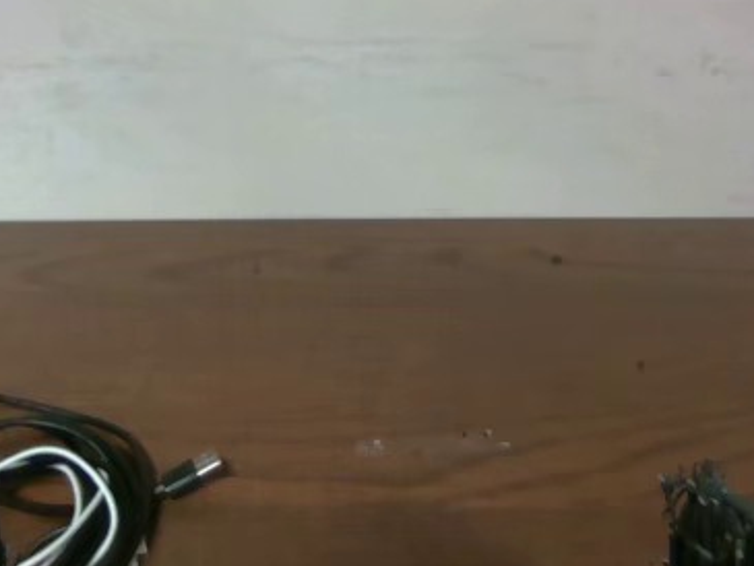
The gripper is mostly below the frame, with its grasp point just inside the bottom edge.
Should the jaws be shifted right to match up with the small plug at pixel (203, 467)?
No.
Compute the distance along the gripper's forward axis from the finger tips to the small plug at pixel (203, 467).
~19.7 centimetres.
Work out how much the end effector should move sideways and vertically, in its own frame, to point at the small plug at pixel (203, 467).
6.1 centimetres left and 13.5 centimetres down.
